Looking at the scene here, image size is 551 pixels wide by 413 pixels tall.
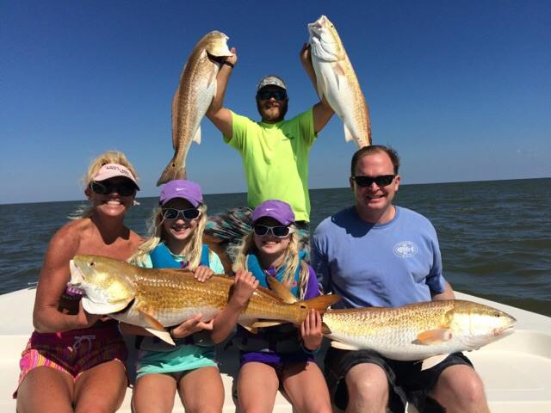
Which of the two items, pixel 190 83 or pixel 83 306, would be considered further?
pixel 190 83

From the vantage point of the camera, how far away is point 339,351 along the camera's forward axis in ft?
10.3

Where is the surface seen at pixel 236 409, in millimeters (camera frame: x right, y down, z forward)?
(-309, 1604, 2881)

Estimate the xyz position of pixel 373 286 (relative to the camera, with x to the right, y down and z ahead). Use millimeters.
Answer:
(864, 704, 3232)

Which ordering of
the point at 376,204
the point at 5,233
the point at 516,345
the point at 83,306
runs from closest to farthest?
the point at 83,306 < the point at 376,204 < the point at 516,345 < the point at 5,233

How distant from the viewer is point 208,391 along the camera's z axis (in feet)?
9.02

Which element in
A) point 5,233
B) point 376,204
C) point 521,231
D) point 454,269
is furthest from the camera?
point 5,233

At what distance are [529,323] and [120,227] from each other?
4.70m

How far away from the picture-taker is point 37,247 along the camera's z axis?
66.8ft

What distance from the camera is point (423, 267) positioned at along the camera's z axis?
3.28 m

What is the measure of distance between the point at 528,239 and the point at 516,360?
620 inches

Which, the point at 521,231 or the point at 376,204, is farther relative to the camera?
the point at 521,231

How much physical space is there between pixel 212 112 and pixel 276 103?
30.0 inches

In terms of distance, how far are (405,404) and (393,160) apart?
6.66 ft

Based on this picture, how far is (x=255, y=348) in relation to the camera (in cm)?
307

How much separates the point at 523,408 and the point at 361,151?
246 cm

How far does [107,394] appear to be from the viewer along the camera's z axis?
8.86 ft

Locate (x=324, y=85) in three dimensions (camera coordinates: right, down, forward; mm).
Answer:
(554, -1379, 4168)

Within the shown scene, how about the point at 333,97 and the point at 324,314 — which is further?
the point at 333,97

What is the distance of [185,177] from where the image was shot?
4.01 m

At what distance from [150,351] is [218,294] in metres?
0.75

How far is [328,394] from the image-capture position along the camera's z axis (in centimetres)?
281

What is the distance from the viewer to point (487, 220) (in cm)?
2484
